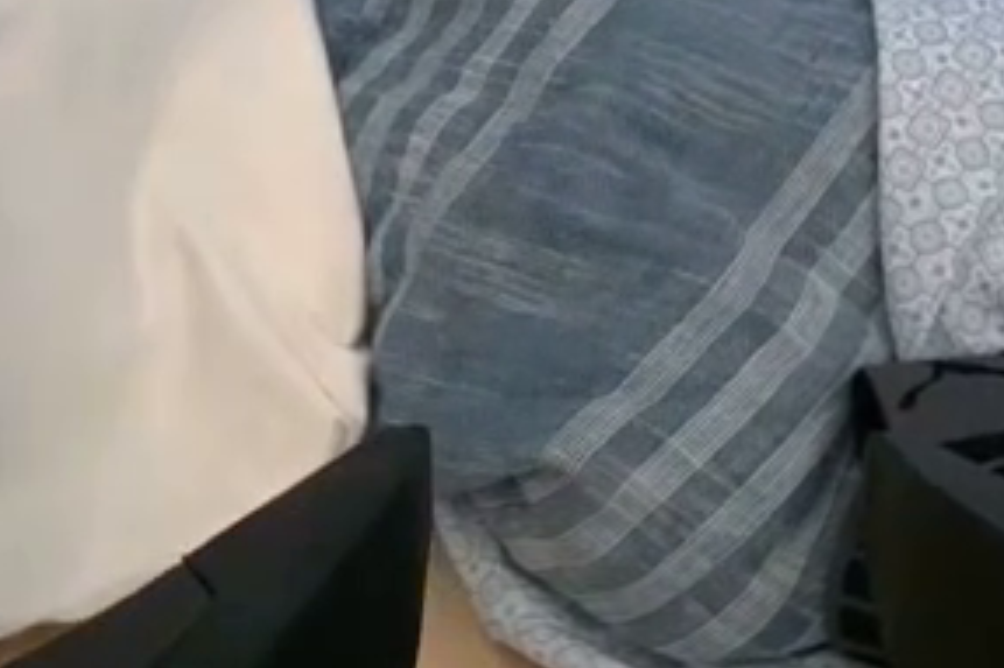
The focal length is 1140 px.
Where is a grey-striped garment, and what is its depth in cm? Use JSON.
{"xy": [596, 26], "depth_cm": 26.0}
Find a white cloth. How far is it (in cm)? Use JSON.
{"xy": [47, 211], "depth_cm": 22.9}
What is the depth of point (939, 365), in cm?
21.5
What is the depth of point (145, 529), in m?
0.23
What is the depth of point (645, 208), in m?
0.23
